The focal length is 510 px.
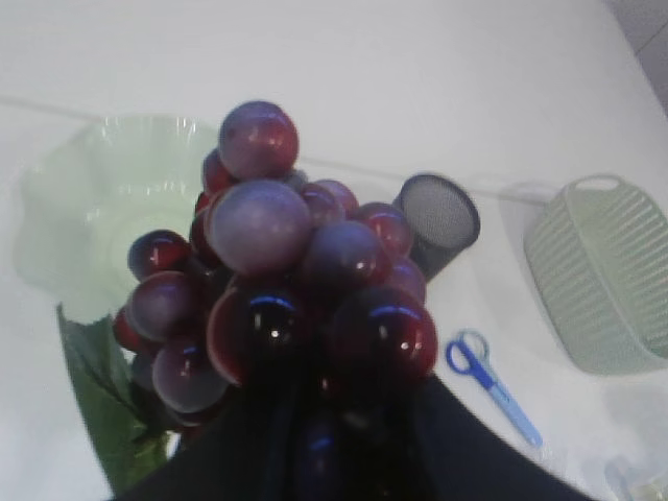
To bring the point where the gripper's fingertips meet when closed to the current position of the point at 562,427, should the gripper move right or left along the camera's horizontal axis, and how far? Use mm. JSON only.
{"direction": "right", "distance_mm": 224}

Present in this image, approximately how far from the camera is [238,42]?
64.4cm

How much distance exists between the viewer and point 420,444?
7.5 centimetres

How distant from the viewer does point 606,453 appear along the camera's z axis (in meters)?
0.52

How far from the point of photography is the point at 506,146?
72.7 cm

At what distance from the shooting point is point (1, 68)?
502 millimetres

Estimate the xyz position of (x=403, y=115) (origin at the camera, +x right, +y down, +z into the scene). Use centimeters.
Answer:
(9.2, -15.7, 68.3)

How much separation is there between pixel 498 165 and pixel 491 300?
0.708 feet

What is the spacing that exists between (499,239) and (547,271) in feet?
0.22

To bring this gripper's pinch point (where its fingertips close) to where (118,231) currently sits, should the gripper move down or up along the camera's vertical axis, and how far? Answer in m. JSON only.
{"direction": "up", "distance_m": 0.034}

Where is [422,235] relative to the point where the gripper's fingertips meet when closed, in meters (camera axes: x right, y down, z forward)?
(0.074, -0.030, 0.326)

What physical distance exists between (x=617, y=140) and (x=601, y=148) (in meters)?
0.05

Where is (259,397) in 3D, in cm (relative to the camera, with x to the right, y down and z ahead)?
(-1.3, 2.8, 8.8)

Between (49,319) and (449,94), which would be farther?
(449,94)

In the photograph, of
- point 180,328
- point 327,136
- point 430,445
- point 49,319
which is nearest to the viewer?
point 430,445

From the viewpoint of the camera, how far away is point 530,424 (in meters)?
0.50

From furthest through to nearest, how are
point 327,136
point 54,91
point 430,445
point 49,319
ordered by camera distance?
point 327,136, point 54,91, point 49,319, point 430,445

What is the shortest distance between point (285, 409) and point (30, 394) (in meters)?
0.37

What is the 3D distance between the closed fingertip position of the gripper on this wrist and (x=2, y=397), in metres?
0.35

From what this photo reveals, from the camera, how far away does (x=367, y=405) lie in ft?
0.30

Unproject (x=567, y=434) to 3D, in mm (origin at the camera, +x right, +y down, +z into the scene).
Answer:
(230, 199, 512)

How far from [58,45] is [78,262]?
10.30 inches

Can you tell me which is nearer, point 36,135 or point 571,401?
point 36,135

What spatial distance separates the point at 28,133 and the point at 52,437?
0.28 meters

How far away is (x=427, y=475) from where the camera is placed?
2.65 inches

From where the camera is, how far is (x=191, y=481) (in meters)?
0.06

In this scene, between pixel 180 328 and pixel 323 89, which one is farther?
pixel 323 89
